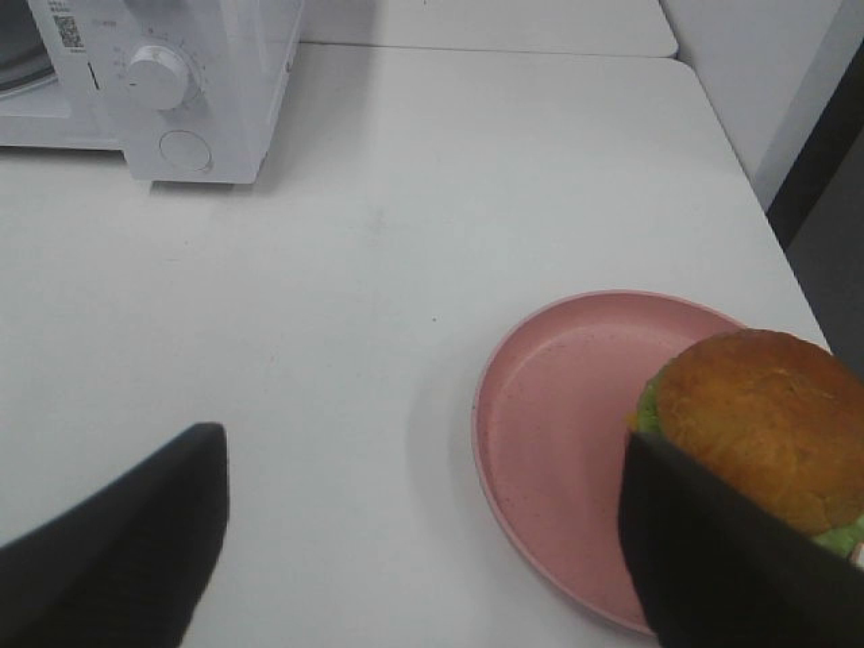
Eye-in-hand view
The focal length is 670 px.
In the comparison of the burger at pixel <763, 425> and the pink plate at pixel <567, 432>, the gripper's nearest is the burger.
